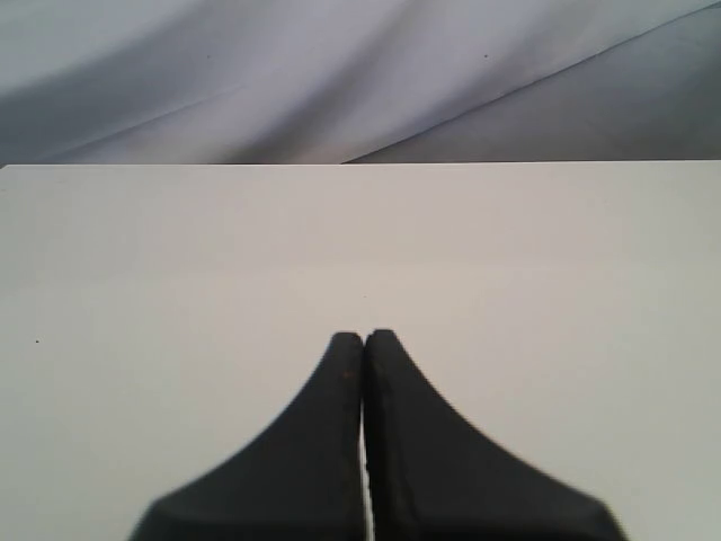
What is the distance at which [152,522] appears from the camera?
2.09 inches

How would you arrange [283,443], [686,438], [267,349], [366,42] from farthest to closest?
[366,42] → [267,349] → [686,438] → [283,443]

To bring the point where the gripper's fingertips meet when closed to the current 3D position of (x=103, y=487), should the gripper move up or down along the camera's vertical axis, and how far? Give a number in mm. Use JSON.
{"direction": "down", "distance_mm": 101}

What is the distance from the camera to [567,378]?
36.9 centimetres

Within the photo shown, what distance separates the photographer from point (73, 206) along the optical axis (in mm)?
602

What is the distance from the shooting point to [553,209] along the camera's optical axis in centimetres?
57.3

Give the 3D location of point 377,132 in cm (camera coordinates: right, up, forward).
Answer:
(3.2, 18.9, 92.8)

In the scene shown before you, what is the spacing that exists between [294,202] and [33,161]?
0.585m

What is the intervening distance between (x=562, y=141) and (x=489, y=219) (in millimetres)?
472

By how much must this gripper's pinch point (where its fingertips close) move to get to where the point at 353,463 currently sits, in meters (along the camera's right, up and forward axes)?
(-0.002, 0.005, -0.052)

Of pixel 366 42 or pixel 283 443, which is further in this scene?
pixel 366 42

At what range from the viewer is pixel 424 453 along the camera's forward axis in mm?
70

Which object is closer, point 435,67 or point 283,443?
point 283,443

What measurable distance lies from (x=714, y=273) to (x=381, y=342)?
46.2cm

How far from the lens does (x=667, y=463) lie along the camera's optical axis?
0.311 m

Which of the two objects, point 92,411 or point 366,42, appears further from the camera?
point 366,42

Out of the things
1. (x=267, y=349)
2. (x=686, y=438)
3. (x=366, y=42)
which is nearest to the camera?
(x=686, y=438)

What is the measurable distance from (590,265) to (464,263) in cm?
10.7

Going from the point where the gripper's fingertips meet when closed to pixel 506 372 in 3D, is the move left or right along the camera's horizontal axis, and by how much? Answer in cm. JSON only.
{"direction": "right", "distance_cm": 9.8}

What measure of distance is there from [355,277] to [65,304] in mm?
235

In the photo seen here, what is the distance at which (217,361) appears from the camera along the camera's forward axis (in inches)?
15.32

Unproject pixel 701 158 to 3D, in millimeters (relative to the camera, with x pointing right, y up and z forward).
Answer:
(591, 151, 968)

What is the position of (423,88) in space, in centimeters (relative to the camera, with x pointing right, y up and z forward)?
(10.3, 25.1, 88.9)

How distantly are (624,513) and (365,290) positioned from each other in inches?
9.35

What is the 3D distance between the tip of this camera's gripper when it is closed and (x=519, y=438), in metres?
0.242

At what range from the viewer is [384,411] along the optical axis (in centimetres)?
8.3

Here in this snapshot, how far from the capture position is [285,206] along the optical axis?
1.940 ft
